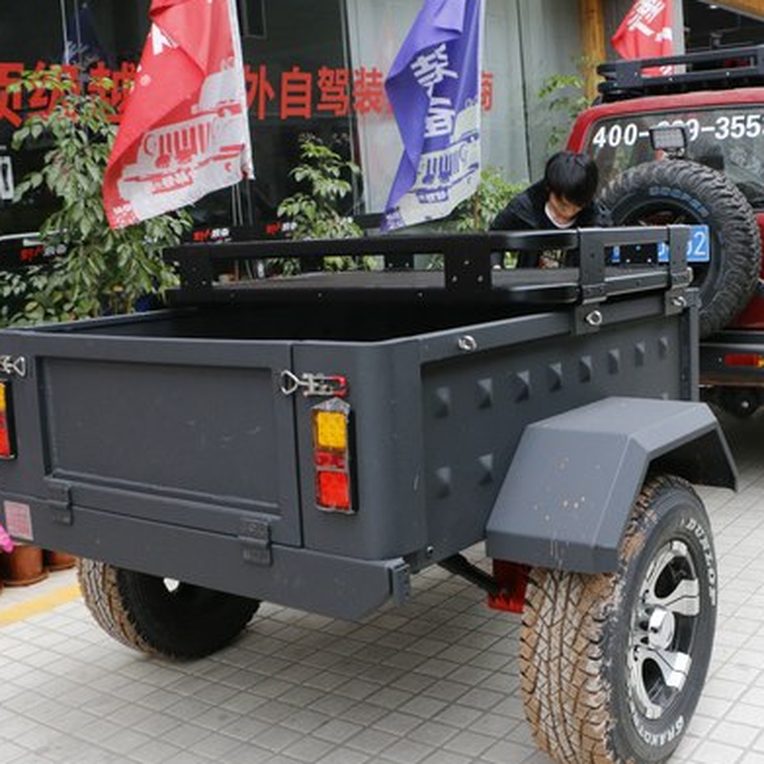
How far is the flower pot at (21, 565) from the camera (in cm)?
518.8
